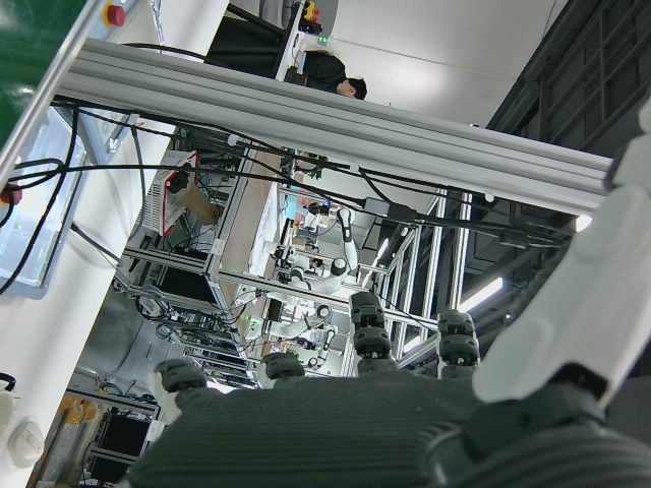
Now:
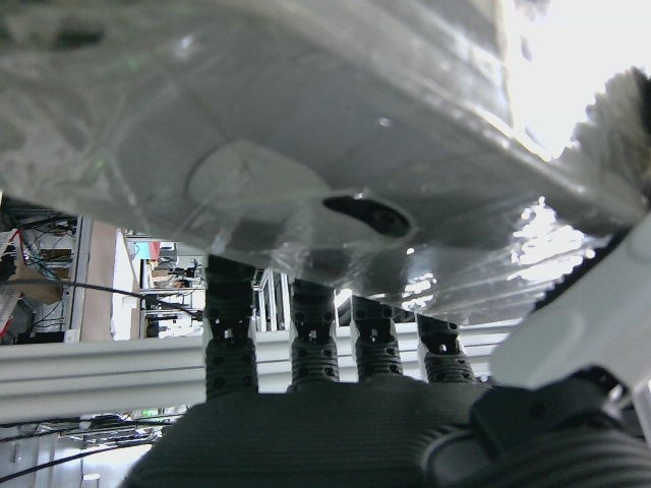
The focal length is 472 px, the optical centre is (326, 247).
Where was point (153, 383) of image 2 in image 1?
[293, 119]
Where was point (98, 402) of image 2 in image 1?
[246, 120]
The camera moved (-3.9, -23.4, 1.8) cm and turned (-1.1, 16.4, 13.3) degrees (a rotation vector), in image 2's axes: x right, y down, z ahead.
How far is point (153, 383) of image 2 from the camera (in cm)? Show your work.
Match in image 1: (293, 119)
Lens distortion: small
With the camera's turn undone = (293, 119) rotated by (1.1, -16.4, -13.3) degrees = (118, 128)
Shift in y = 128 − 383 = -255 px
Pixels from centre = 128 − 247 = -119 px
Depth = (focal length × move down − pixels from centre × move ahead) / shift = (472 × (-23.4) − (-119) × 1.8) / (-255) = (-11044.8 − (-214.2)) / (-255) = -10830.6 / (-255) = 42.5 cm
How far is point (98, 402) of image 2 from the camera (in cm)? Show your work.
Match in image 1: (246, 120)
Lens distortion: small
With the camera's turn undone = (246, 120) rotated by (1.1, -16.4, -13.3) degrees = (63, 137)
Shift in y = 137 − 402 = -265 px
Pixels from centre = 137 − 247 = -110 px
Depth = (focal length × move down − pixels from centre × move ahead) / shift = (472 × (-23.4) − (-110) × 1.8) / (-265) = (-11044.8 − (-198)) / (-265) = -10846.8 / (-265) = 40.9 cm
